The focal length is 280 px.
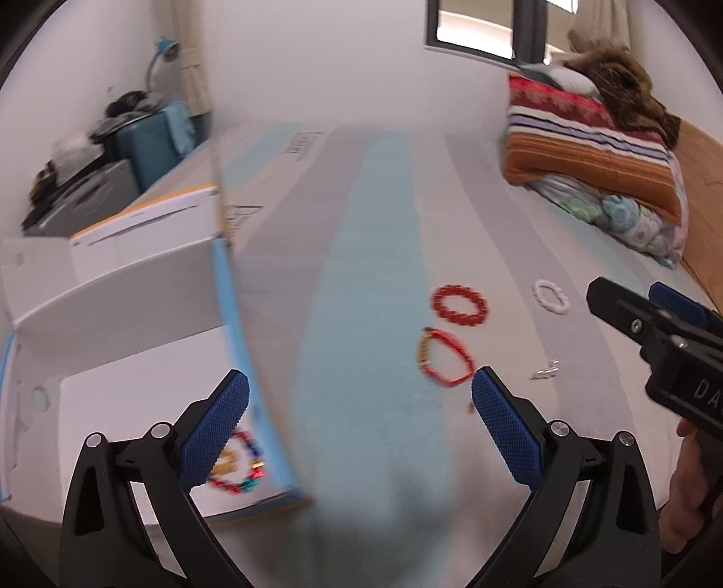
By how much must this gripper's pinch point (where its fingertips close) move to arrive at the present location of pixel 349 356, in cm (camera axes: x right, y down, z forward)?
(-1.0, 2.7, 15.9)

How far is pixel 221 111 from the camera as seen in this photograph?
960 millimetres

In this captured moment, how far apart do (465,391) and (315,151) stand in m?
0.849

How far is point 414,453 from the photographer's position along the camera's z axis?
0.219m

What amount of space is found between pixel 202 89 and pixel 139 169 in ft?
1.550

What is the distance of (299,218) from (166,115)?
2.900 ft

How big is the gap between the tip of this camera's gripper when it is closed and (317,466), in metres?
0.140

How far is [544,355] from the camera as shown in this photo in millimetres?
290

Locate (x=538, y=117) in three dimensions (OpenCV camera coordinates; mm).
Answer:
(575, -579, 612)

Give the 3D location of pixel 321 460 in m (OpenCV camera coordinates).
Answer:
(-0.034, 0.142, 0.212)

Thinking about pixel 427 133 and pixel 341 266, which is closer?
pixel 341 266

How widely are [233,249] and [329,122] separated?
0.894 metres

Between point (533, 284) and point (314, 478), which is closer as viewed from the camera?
point (314, 478)

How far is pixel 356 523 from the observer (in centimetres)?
17.3

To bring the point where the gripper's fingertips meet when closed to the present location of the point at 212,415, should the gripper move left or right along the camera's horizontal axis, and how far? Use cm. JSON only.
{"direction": "left", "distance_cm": 4.8}

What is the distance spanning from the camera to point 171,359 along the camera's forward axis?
0.268 meters

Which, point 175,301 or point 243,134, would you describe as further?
point 243,134

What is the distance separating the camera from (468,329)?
1.052 ft

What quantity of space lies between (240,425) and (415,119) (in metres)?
1.205

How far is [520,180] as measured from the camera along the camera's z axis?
73.3cm

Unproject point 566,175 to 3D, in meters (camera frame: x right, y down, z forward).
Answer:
(0.645, -0.380, 0.625)

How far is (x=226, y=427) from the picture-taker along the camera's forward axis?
0.278 ft

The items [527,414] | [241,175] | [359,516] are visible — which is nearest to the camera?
[527,414]

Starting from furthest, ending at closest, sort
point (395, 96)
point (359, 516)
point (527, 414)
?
1. point (395, 96)
2. point (359, 516)
3. point (527, 414)

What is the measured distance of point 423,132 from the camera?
39.10 inches

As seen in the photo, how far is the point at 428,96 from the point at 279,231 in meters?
0.939

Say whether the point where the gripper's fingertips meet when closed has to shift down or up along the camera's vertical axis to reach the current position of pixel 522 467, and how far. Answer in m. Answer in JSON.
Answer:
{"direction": "down", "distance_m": 0.017}
